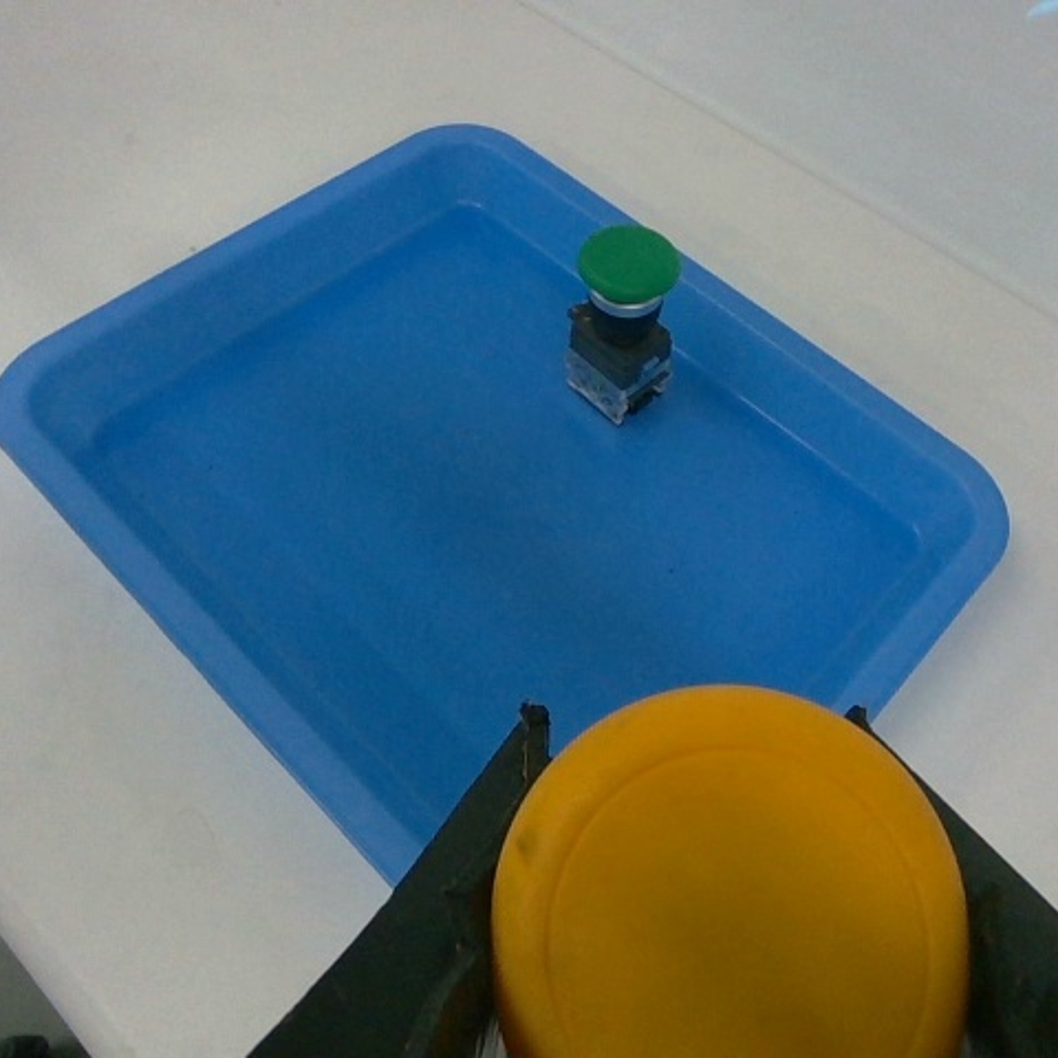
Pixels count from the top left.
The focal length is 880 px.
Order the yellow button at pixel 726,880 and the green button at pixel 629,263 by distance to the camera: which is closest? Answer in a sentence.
Between the yellow button at pixel 726,880 and the green button at pixel 629,263, the lens is nearest to the yellow button.
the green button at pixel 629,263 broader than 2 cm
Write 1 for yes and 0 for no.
1
